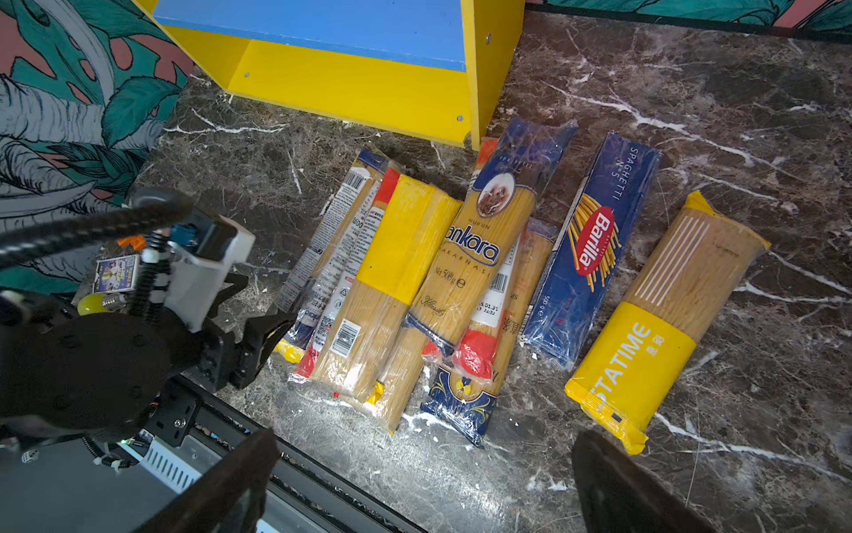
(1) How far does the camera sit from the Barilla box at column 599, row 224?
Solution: 34.6 cm
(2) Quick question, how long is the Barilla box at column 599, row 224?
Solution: 26.7 cm
